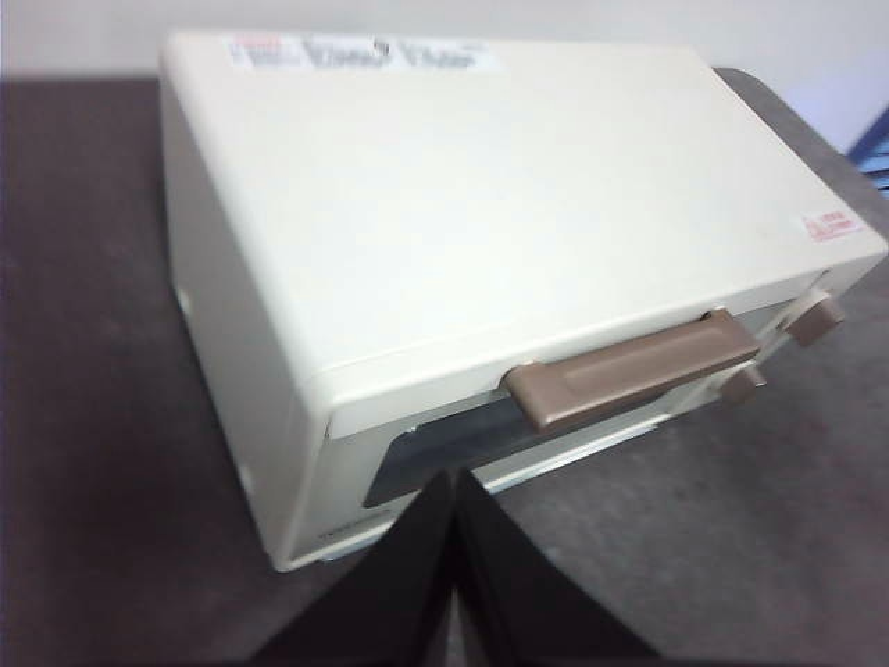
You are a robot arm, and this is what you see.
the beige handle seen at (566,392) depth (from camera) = 0.253 m
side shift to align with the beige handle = 0.043 m to the right
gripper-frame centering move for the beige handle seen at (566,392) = 0.043 m to the right, 0.039 m down
